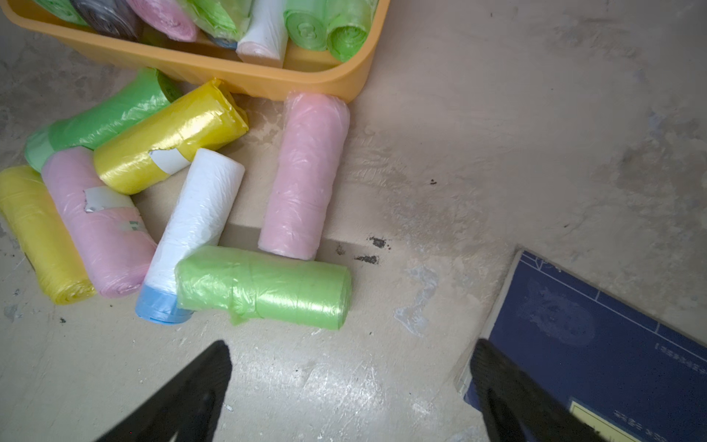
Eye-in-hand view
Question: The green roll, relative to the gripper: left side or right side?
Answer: left

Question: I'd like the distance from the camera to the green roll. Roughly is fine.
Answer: roughly 20 centimeters

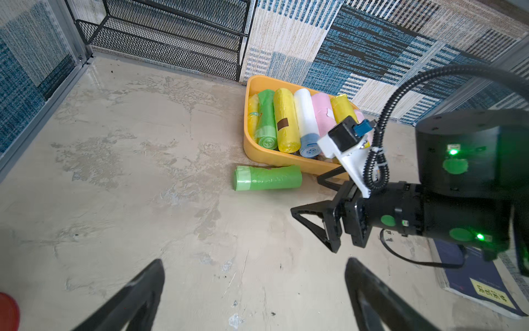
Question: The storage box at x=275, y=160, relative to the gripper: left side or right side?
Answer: right

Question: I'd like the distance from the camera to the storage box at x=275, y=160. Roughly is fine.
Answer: roughly 41 centimeters

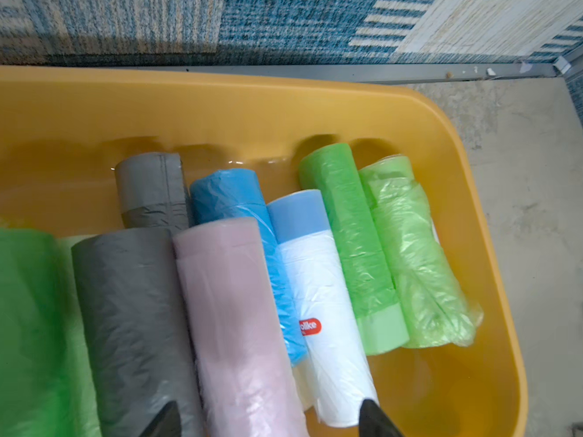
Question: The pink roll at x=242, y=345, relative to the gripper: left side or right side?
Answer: left

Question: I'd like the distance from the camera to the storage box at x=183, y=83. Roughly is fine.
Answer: roughly 16 centimeters

